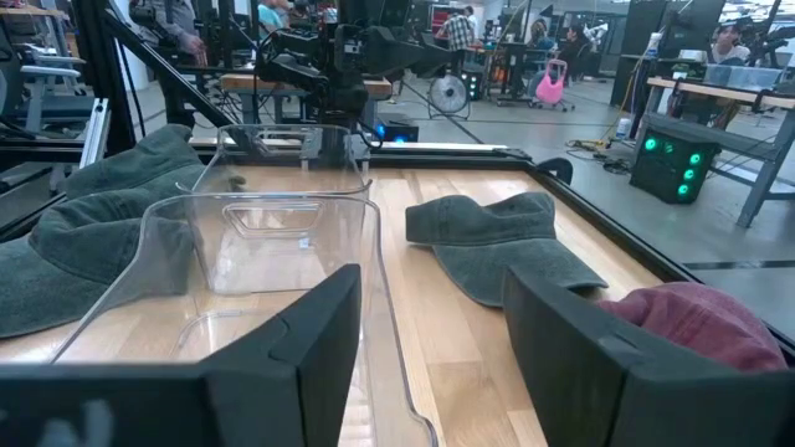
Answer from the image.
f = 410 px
**Question:** Counting pixel columns from the left edge, does the maroon hat located at (683, 311) sit in a higher-numbered column than the curved brim located at (539, 256)?
**Answer:** yes

**Question:** One statement says the maroon hat located at (683, 311) is right of the image centre; another says it is left. Which should be accepted, the first or the second?
**Answer:** the first

**Question:** With 12 o'clock as straight ahead, which is closer to the direction of the curved brim located at (539, 256) for a viewer in front of the camera looking back at it: 9 o'clock or 3 o'clock?
**Answer:** 9 o'clock

**Question:** Were both items moved onto the same ray from the camera without changing their distances, which would be the occluder, the maroon hat located at (683, 311) or the curved brim located at (539, 256)?
**Answer:** the maroon hat

**Question:** Raising the minimum range of a depth filter until one of the curved brim located at (539, 256) or the maroon hat located at (683, 311) is dropped, which goes first?
**Answer:** the maroon hat

